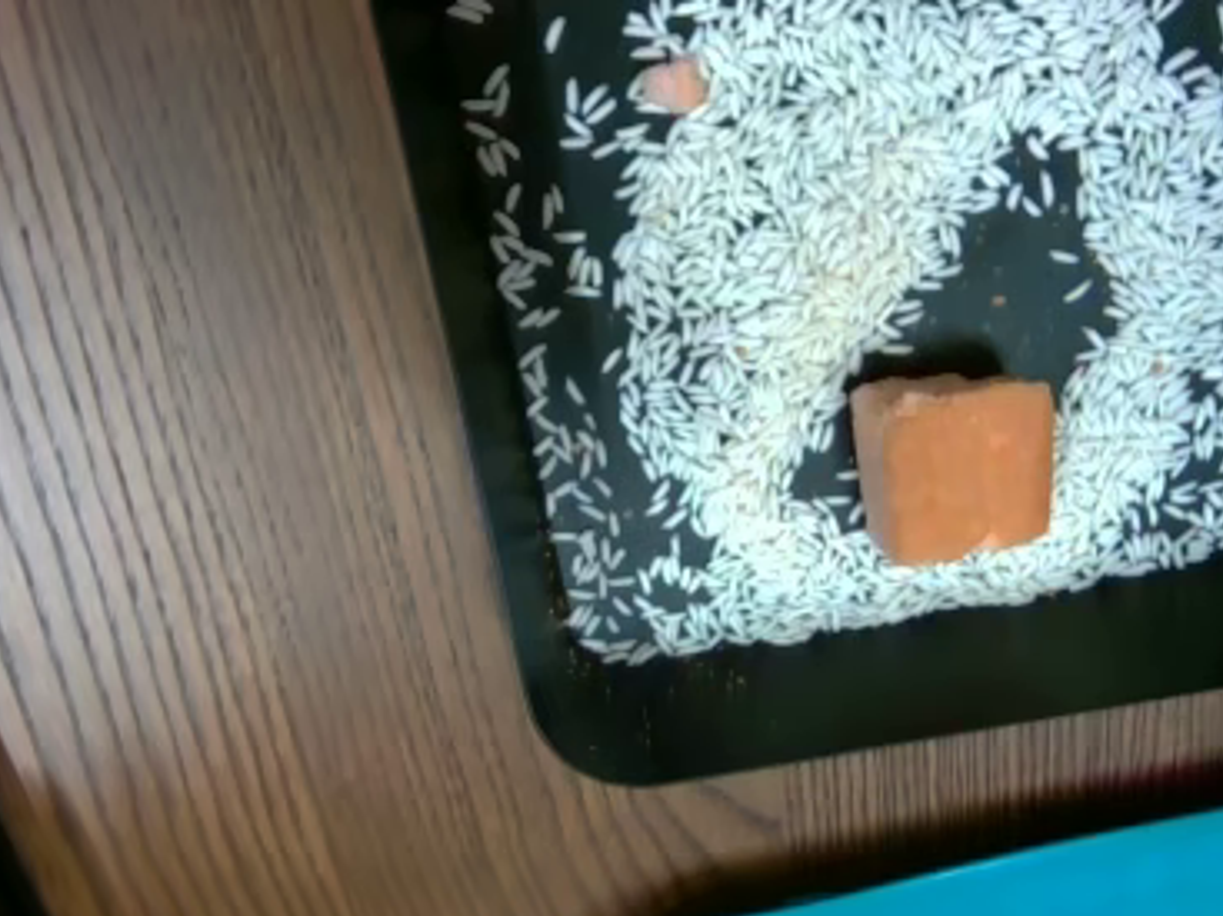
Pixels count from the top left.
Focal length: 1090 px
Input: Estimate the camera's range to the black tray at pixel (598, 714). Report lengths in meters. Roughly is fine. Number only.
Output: 0.27
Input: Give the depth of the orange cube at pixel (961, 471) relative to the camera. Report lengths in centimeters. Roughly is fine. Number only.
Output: 22
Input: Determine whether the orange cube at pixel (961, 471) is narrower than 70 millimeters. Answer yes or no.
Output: Yes.
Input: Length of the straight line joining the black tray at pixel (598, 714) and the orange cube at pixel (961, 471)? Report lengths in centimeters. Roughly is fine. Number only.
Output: 10
